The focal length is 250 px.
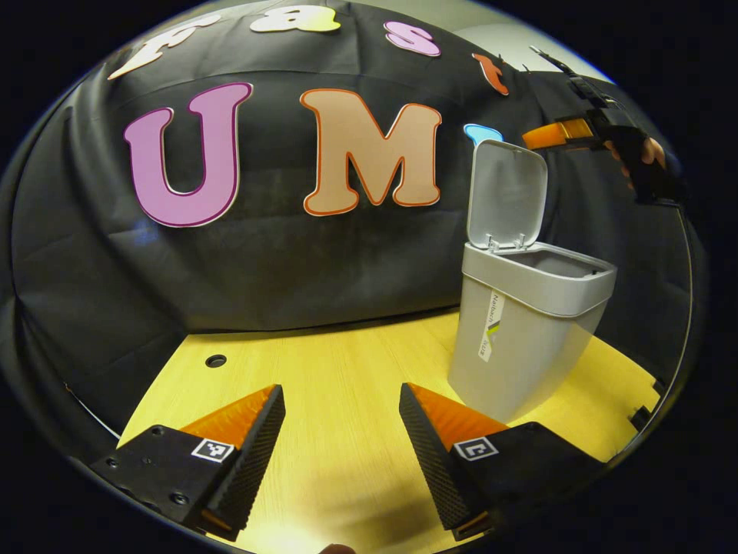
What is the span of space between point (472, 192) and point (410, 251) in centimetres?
26.6

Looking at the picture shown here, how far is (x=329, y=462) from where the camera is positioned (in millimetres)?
240

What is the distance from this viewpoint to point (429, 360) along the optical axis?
48.0cm

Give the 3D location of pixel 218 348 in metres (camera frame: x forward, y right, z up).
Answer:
(0.483, -0.354, -0.193)

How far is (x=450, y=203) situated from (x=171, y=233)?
624mm

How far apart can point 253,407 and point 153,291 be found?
515 millimetres

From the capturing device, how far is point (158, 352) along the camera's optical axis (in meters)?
0.428

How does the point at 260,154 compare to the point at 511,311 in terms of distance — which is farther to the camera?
the point at 260,154

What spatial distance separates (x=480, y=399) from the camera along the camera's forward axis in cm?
30.9

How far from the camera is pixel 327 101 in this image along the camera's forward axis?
35.8cm

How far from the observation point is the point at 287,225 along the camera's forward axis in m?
0.441

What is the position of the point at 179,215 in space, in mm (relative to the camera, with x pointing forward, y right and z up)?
(348, -350, 137)

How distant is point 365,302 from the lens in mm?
568

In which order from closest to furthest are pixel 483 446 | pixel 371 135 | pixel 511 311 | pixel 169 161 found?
pixel 483 446, pixel 511 311, pixel 169 161, pixel 371 135

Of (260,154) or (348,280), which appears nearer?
(260,154)

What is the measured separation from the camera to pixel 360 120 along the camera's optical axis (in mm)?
398

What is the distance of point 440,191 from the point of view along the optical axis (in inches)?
21.05

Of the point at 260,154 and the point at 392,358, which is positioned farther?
the point at 392,358

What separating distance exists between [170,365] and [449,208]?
787 millimetres

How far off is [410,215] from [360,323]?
0.332 m

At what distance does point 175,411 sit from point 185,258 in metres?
0.342

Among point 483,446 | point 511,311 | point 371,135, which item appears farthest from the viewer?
point 371,135

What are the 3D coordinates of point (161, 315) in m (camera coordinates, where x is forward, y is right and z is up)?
(0.441, -0.507, -0.104)
